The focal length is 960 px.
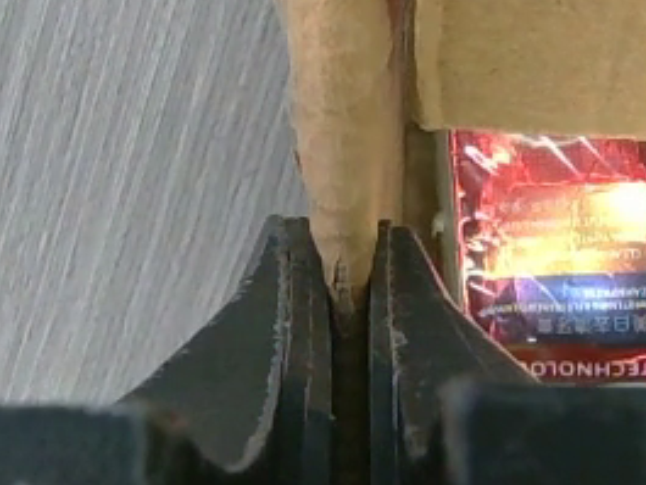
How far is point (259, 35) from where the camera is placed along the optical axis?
31.1 cm

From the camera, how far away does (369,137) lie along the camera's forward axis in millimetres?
123

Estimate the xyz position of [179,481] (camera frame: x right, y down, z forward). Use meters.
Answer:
(-0.006, 0.009, 0.040)

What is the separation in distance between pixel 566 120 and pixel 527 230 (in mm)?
97

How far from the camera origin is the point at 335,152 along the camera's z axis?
120 mm

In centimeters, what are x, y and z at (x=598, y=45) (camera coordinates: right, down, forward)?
(3.9, -2.8, 13.1)

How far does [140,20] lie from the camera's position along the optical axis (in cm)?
32.0

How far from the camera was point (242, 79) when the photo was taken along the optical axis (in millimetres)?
317

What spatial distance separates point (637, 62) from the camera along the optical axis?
132 mm

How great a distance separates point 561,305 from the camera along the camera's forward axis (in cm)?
24.5

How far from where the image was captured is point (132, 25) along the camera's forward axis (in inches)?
12.67

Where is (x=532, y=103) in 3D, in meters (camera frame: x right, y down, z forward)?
(0.032, -0.021, 0.143)

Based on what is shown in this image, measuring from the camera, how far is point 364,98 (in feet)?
0.391
